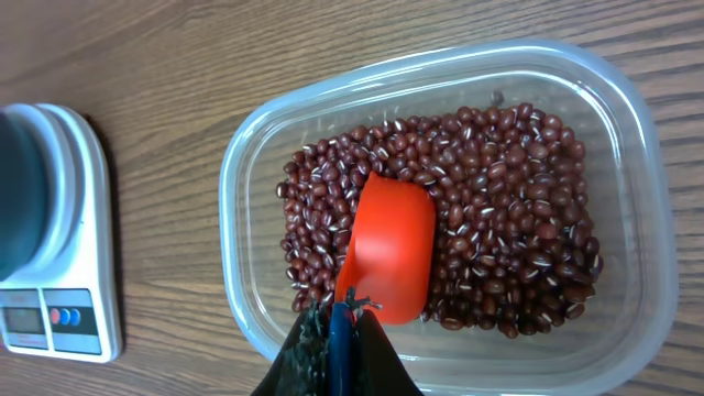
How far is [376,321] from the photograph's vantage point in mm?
82

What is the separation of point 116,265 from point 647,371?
1.173 feet

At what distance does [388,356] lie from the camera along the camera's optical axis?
6.6 cm

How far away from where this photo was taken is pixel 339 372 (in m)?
0.069

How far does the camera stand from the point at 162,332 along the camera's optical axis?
276 millimetres

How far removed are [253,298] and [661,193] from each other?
14.9 centimetres

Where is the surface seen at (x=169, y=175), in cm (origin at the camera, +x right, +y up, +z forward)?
(-13.9, 1.6, 27.6)

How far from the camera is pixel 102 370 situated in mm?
304

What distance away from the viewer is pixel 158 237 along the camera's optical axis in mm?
279

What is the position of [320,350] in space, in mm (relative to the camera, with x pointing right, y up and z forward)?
(-6, -30, 70)

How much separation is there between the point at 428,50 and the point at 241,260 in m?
0.147

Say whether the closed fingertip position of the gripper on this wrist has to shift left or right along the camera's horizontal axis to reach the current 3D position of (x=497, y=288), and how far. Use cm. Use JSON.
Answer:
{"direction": "right", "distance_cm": 5.8}

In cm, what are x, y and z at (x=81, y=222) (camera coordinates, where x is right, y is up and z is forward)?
(-21.2, -2.1, 28.1)

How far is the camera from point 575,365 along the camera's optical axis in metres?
0.107

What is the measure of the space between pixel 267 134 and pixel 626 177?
0.129 m

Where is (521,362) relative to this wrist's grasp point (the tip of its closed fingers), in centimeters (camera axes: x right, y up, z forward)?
(5.8, -2.1, 2.4)

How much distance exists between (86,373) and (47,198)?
162 mm

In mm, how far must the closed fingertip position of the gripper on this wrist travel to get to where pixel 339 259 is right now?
64

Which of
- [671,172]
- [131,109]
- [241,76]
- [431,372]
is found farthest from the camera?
[131,109]

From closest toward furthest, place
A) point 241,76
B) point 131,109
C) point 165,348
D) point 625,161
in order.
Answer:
point 625,161 → point 241,76 → point 165,348 → point 131,109

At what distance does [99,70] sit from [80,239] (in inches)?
5.90

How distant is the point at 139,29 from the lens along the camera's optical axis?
11.58 inches

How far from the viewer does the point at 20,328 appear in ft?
1.071

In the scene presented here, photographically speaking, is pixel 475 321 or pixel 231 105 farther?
pixel 231 105

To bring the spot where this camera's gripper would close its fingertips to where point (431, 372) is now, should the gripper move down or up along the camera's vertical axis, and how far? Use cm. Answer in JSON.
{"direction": "down", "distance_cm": 2.7}

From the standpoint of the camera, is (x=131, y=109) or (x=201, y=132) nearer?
(x=201, y=132)

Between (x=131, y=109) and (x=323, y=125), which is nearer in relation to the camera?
(x=323, y=125)
